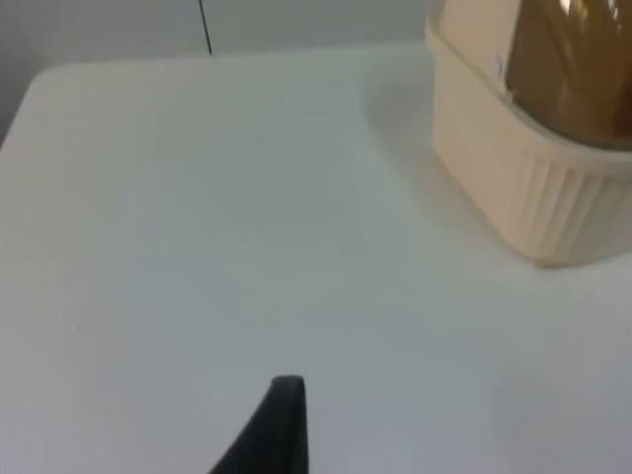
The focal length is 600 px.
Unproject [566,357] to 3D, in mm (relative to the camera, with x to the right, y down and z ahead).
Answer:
(176, 79, 436)

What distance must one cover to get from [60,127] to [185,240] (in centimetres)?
24.0

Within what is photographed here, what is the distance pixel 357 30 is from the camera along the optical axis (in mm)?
746

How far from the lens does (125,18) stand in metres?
0.717

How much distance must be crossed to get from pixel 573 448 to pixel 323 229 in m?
0.259

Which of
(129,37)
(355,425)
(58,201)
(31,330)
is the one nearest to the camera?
(355,425)

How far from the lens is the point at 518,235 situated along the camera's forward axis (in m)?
0.492

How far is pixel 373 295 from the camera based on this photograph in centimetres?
47.9

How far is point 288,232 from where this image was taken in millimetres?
533

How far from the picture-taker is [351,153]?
608mm

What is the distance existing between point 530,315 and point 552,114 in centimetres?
14.9

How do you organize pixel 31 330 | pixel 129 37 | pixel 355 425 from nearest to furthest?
pixel 355 425, pixel 31 330, pixel 129 37

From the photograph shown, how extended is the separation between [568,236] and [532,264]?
0.130 ft

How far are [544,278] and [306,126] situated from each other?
0.959 feet

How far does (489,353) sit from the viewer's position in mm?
439

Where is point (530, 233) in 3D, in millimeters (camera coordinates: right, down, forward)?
(167, -11, 482)

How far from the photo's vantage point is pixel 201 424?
407 millimetres

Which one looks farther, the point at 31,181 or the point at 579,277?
the point at 31,181

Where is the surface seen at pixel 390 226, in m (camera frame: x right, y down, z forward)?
(0.062, -0.019, 0.534)

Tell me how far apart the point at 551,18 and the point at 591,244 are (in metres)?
0.176

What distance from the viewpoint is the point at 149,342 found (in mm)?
454

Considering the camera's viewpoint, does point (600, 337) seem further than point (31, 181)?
No

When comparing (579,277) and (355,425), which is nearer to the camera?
(355,425)
